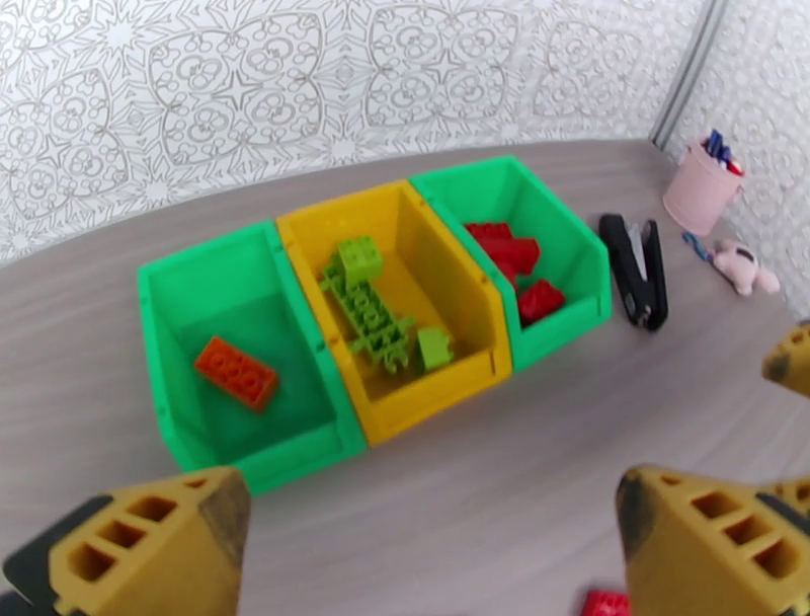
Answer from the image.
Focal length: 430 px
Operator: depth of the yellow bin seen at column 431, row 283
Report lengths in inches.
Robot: Around 14 in
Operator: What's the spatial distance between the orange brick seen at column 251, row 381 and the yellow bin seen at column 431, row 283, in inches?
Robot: Around 7 in
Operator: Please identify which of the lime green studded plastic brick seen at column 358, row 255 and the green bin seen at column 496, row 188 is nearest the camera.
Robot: The lime green studded plastic brick
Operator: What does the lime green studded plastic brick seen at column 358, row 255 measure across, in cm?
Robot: Around 3 cm
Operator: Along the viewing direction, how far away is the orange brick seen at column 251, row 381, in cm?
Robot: Around 29 cm
